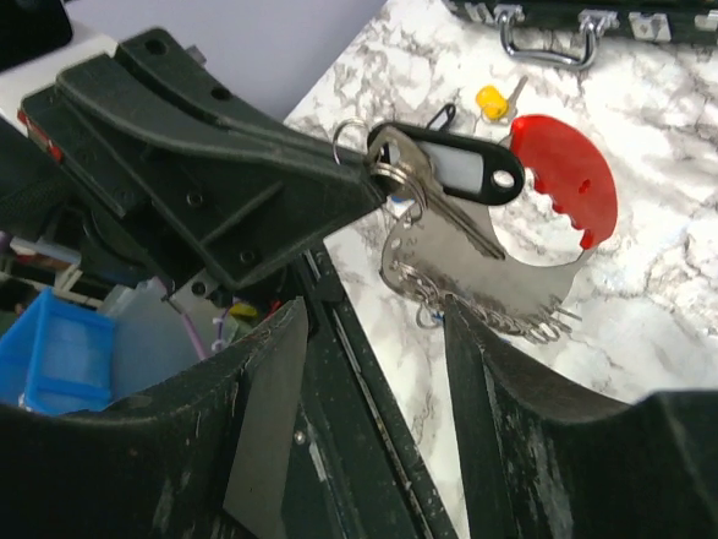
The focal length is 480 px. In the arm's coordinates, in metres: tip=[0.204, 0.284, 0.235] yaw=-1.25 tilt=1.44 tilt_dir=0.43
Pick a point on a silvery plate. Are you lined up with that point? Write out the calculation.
Silvery plate: at (471, 267)
Where the gripper would land if it went straight down: (596, 419)
Offset right in the picture ≈ 0.023 m (measured parallel to the ground, though from here the point appears left of the landing spot)
Offset up in the picture ≈ 0.018 m
Picture right, in the arm's axes = (cos(yaw), sin(yaw)) = (cos(-1.25), sin(-1.25)) = (0.315, -0.949)
Picture up, in the arm's axes = (-sin(yaw), cos(yaw)) = (0.949, 0.315)
Move = offset right × picture right + offset up × picture up = 0.023 × (0.315, -0.949) + 0.018 × (0.949, 0.315) = (0.024, -0.016) m
New position = tip + move = (0.204, 0.284) + (0.024, -0.016) = (0.228, 0.268) m
Distance to move = √(0.024² + (-0.016)²) = 0.029 m
Lined up (within 0.02 m)? 0.029 ≥ 0.02, so no
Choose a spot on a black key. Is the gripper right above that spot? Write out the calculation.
Black key: at (447, 170)
Where the gripper would land if it went straight down: (596, 419)
Offset right in the picture ≈ 0.035 m (measured parallel to the ground, though from here the point appears left of the landing spot)
Offset up in the picture ≈ 0.030 m
Picture right, in the arm's axes = (cos(yaw), sin(yaw)) = (cos(-1.25), sin(-1.25)) = (0.315, -0.949)
Picture up, in the arm's axes = (-sin(yaw), cos(yaw)) = (0.949, 0.315)
Move = offset right × picture right + offset up × picture up = 0.035 × (0.315, -0.949) + 0.030 × (0.949, 0.315) = (0.039, -0.024) m
New position = tip + move = (0.204, 0.284) + (0.039, -0.024) = (0.243, 0.260) m
Distance to move = √(0.039² + (-0.024)²) = 0.046 m
Lined up (within 0.02 m)? 0.046 ≥ 0.02, so no
